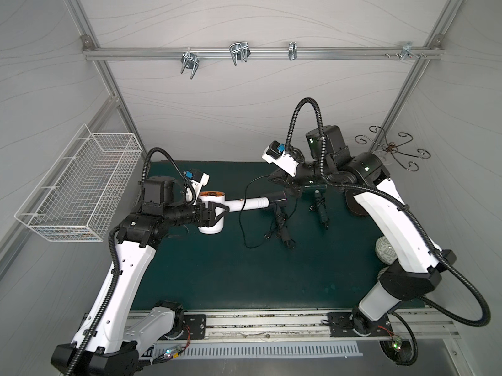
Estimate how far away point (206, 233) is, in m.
0.65
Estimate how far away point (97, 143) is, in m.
0.80
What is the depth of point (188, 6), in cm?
74.2
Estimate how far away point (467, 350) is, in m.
0.72
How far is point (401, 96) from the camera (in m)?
0.96
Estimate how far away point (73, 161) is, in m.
0.70
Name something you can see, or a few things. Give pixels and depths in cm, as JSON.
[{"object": "white dryer black cord", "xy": [214, 272], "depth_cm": 85.1}, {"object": "grey dryer black cord", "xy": [266, 236], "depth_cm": 95.5}, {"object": "green hair dryer", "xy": [325, 216], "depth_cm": 99.2}, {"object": "grey hair dryer", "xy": [281, 216], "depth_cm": 97.8}, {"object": "white slotted cable duct", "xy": [188, 350], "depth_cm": 71.0}, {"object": "white wire basket", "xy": [78, 197], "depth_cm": 70.2}]
